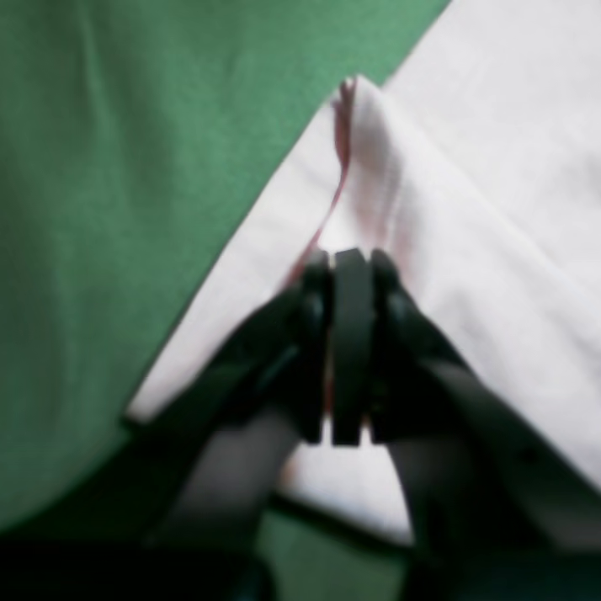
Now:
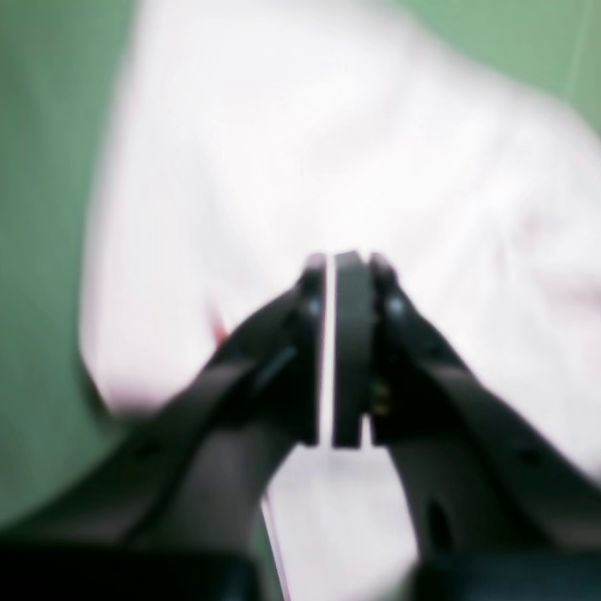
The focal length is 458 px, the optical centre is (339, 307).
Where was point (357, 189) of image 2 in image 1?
out of view
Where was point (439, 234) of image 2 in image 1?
out of view
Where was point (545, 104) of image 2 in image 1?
out of view
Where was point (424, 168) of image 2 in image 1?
out of view
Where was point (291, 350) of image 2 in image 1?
on the gripper
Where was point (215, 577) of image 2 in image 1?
on the gripper
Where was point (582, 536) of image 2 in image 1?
on the gripper
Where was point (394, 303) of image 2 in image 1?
on the gripper
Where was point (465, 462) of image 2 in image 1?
on the gripper
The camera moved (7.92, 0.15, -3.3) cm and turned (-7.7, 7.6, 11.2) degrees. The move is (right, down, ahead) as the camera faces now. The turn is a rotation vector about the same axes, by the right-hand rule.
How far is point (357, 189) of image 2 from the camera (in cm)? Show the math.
Match in image 1: out of view, so can't triangulate
Depth ≈ 25.5 cm
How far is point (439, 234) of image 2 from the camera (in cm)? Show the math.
Match in image 1: out of view, so can't triangulate
Depth ≈ 27.9 cm
